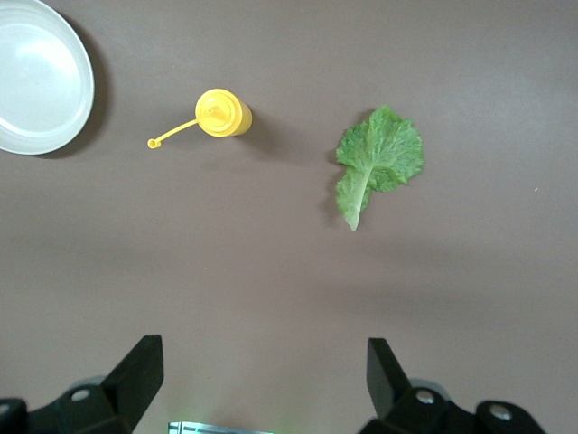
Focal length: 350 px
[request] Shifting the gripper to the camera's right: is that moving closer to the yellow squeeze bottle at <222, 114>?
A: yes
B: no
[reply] B: no
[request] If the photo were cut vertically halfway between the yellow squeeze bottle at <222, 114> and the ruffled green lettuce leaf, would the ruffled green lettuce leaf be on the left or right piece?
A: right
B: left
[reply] A: right
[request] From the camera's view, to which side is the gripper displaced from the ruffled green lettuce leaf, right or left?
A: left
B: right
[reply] A: left
